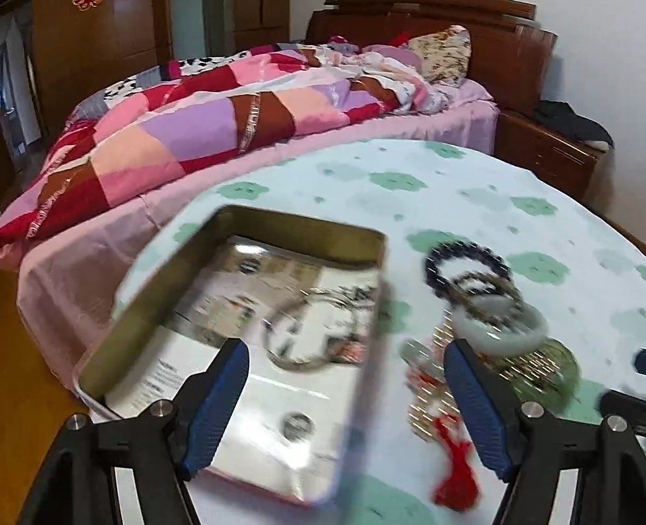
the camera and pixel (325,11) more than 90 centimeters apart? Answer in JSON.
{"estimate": true}
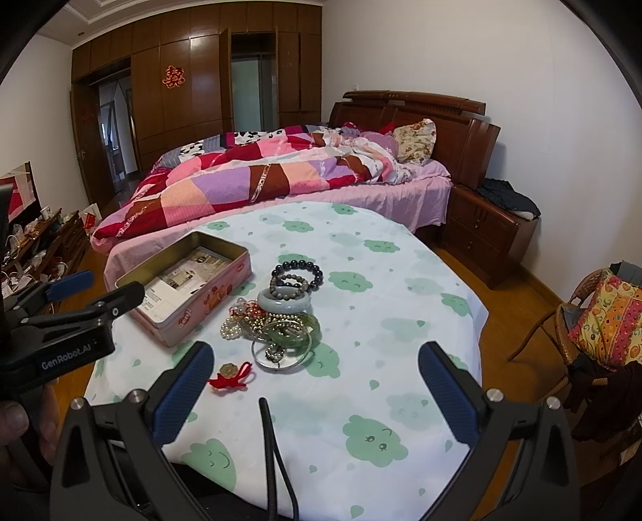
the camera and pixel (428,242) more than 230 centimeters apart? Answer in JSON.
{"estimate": false}
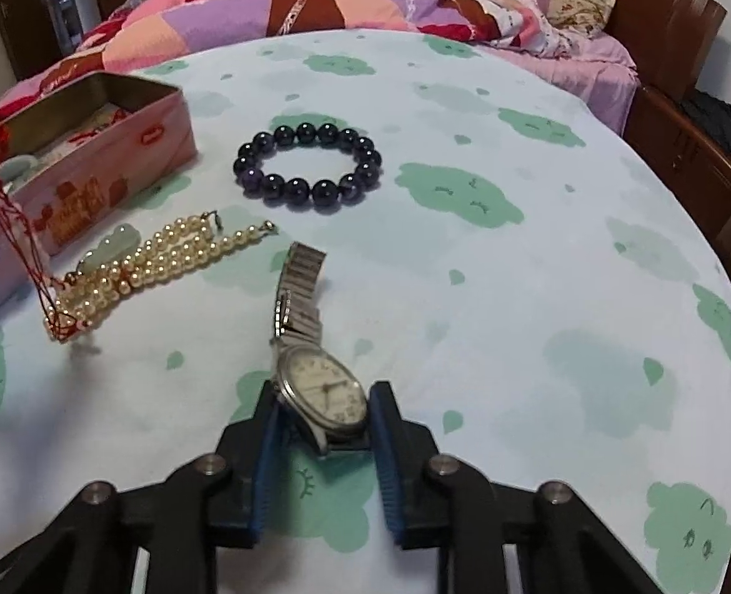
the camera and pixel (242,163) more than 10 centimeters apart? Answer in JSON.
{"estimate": true}
